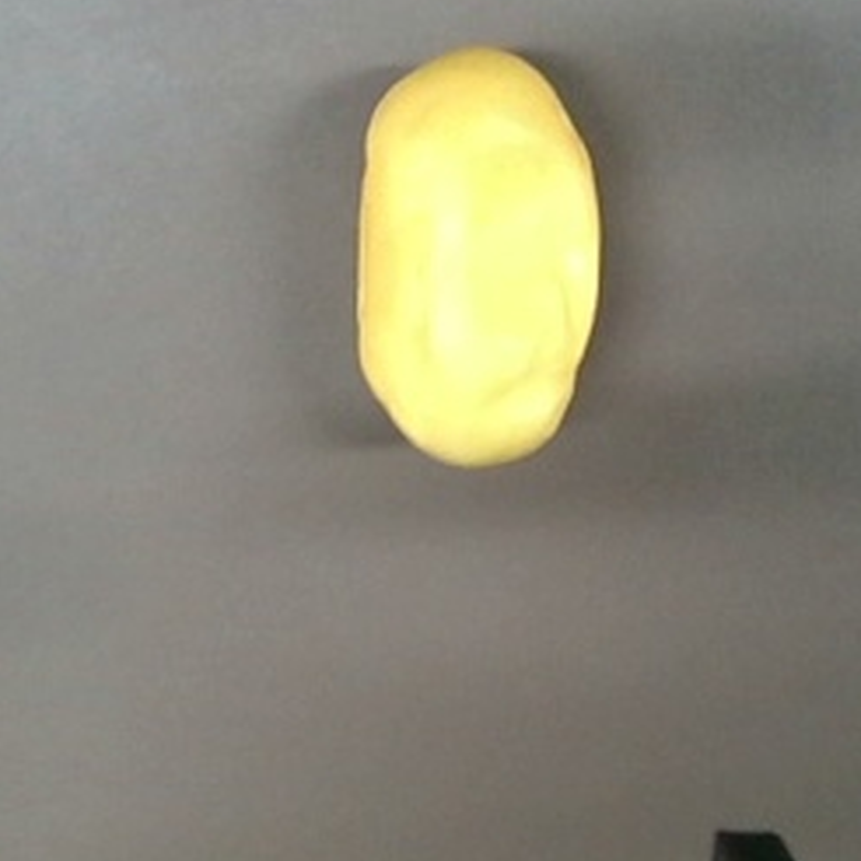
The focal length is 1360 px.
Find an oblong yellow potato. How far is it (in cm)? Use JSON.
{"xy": [477, 260], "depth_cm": 26.1}
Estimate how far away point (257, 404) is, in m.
0.336
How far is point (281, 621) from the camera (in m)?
0.350
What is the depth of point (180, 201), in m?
0.324
